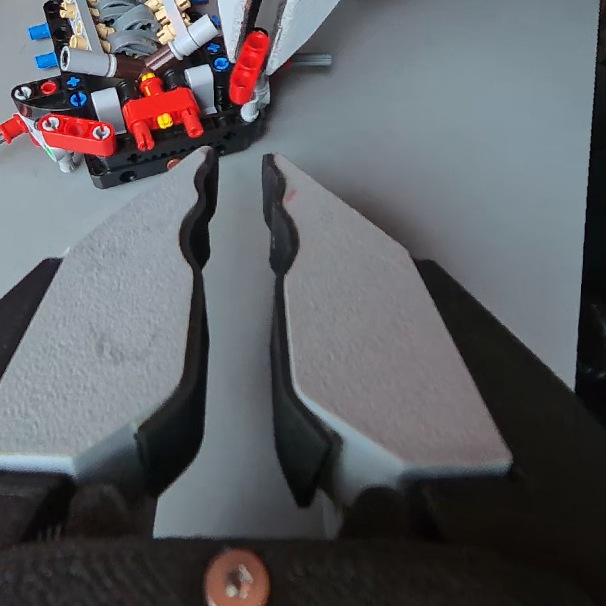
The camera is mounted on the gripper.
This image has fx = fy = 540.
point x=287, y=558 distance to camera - 5.7 cm
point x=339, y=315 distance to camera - 8.6 cm
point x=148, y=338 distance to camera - 8.0 cm
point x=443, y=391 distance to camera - 7.8 cm
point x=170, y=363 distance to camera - 7.7 cm
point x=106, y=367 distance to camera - 7.5 cm
